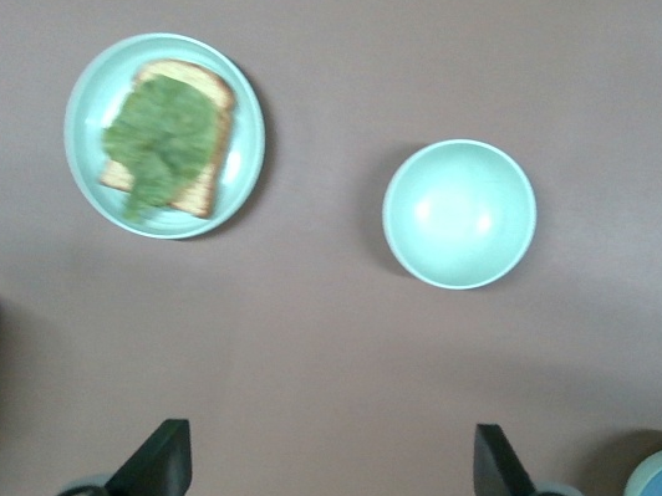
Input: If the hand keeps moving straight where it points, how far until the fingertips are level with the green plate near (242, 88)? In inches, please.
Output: 13.0
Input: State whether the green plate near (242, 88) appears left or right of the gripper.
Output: left
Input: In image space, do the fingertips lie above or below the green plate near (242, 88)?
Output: below
